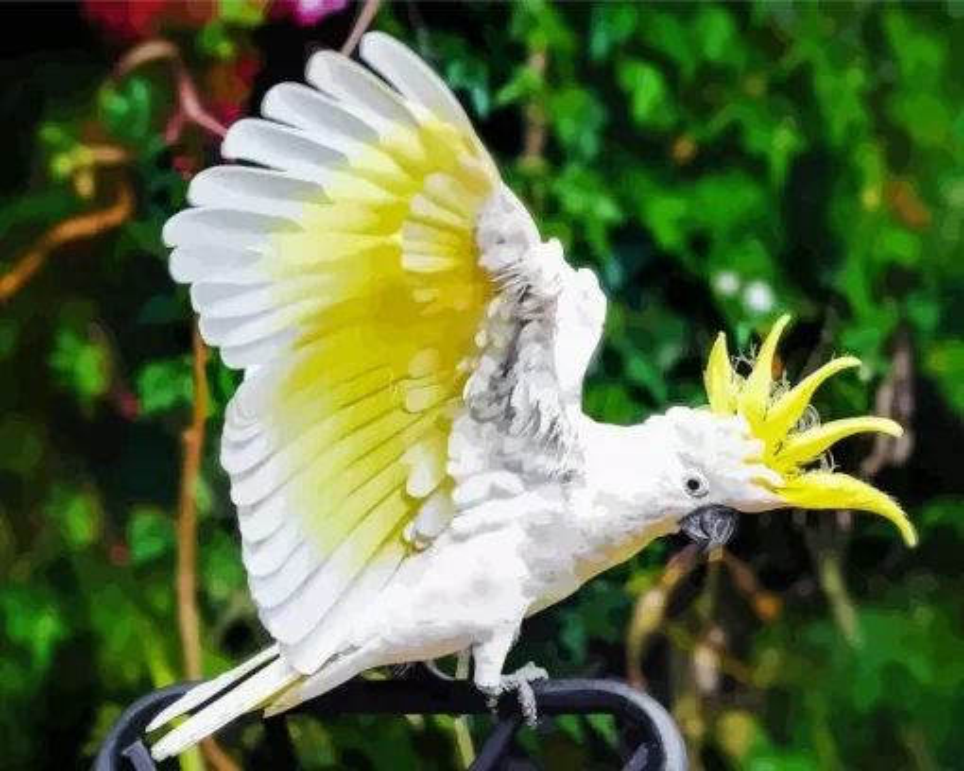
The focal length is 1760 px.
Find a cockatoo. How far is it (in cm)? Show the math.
Position in the image: (439, 395)
Edges: (223, 146), (598, 571)
Span in the image = sqrt((598 - 223)^2 + (571 - 146)^2) = 567 px
Physical span: about 38.0 cm
Depth = focal length * physical span / span in the image = 1760 * 38.0 / 567 = 118.0 cm
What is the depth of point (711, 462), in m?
1.191
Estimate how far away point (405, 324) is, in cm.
115.7
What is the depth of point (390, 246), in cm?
111.5
